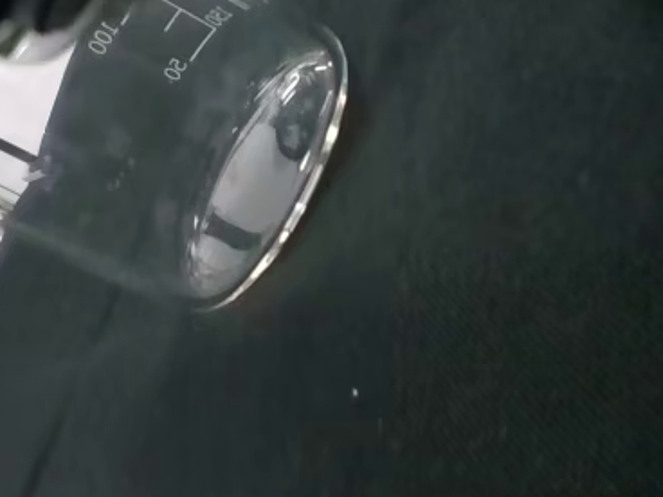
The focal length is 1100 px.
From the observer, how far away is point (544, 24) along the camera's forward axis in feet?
0.482

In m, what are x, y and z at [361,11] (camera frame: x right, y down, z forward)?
(0.006, -0.045, 0.210)

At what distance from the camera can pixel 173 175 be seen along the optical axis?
195 mm

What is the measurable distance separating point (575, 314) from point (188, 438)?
0.096 m

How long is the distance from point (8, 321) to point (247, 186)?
0.720ft

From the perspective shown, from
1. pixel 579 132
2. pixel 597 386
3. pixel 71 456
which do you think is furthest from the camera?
pixel 71 456

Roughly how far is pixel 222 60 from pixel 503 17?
0.196ft

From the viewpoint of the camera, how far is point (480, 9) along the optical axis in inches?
6.51

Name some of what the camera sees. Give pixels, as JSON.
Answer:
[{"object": "marked beaker", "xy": [195, 173]}]

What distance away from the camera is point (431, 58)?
173mm

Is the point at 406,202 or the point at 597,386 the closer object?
the point at 597,386

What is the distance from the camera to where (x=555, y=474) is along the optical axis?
0.108 m

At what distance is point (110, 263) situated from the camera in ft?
0.650

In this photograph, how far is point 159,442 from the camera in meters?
0.205

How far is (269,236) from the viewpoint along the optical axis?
0.643 ft

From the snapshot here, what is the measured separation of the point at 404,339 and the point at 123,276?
7.5cm

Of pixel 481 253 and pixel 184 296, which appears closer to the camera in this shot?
pixel 481 253

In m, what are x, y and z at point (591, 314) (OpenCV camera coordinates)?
(0.026, 0.007, 0.113)
